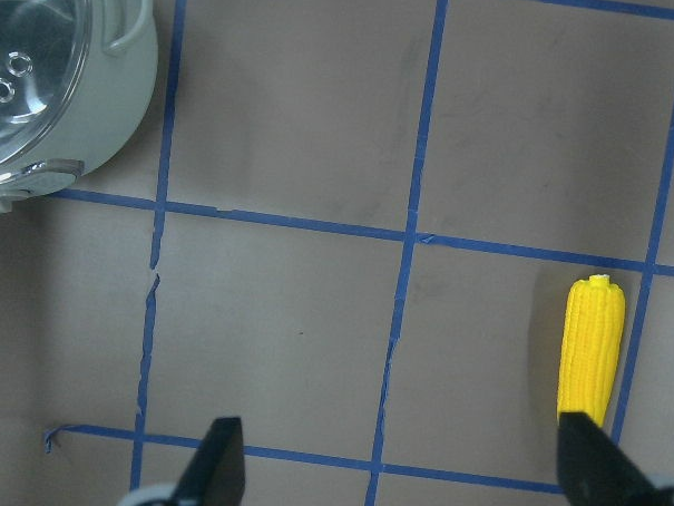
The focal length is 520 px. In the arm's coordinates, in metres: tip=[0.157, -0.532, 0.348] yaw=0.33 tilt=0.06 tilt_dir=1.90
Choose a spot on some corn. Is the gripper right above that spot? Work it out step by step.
Corn: pixel (595, 302)
Spot straight below the gripper: (374, 284)
Offset right in the picture ≈ 0.197 m
Offset up in the picture ≈ -0.015 m
Picture right, in the arm's axes = (cos(yaw), sin(yaw)) = (cos(0.33), sin(0.33)) = (0.946, 0.324)
Picture up, in the arm's axes = (-sin(yaw), cos(yaw)) = (-0.324, 0.946)
Move = offset right × picture right + offset up × picture up = 0.197 × (0.946, 0.324) + (-0.015) × (-0.324, 0.946) = (0.191, 0.050) m
Goal = tip + move = (0.157, -0.532) + (0.191, 0.050) = (0.348, -0.482) m
Distance to move = √(0.191² + 0.050²) = 0.197 m
Lined up (within 0.02 m)? 0.197 ≥ 0.02, so no
